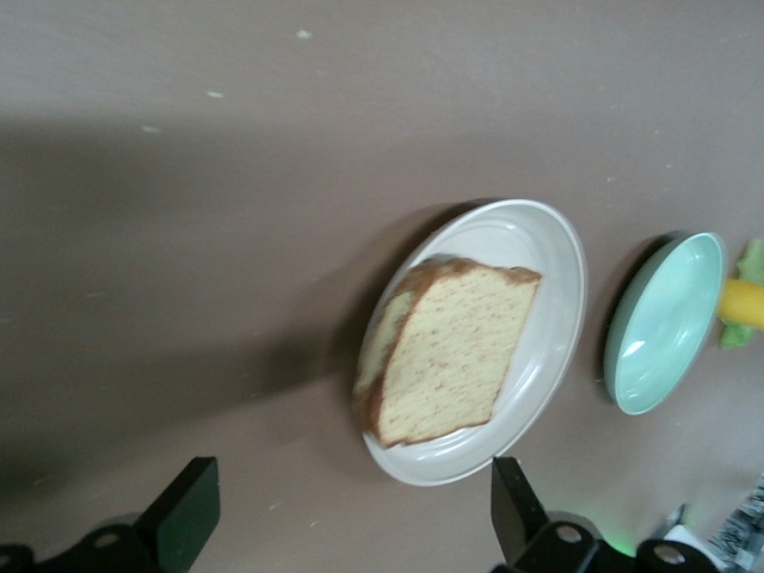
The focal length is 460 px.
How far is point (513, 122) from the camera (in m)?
0.290
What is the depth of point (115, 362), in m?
0.197
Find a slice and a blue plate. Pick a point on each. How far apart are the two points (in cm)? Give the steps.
Slice: at (436, 358), depth: about 26.2 cm
Blue plate: at (664, 315), depth: about 50.7 cm
Gap across the image: about 27.9 cm
Depth gap = 50.7 - 26.2 = 24.5 cm
Total distance = sqrt(gap across the image^2 + depth gap^2) = sqrt(27.9^2 + 24.5^2) = 37.1 cm
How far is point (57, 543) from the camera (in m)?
0.207
